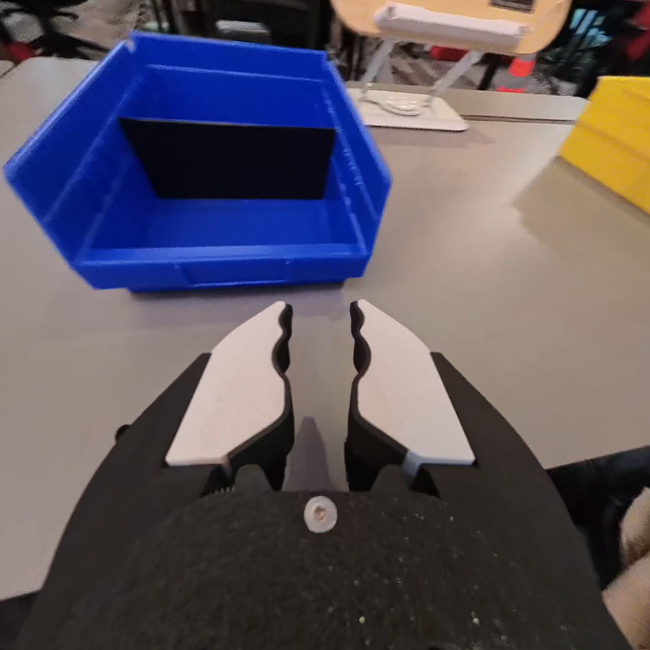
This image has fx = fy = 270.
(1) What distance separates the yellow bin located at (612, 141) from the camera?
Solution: 404 millimetres.
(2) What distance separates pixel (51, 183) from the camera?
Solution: 167 millimetres.
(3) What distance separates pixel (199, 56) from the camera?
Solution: 313 millimetres.
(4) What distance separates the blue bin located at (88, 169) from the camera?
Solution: 197 millimetres.
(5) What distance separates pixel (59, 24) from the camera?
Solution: 2152 millimetres.
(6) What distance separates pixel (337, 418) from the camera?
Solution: 189 millimetres.
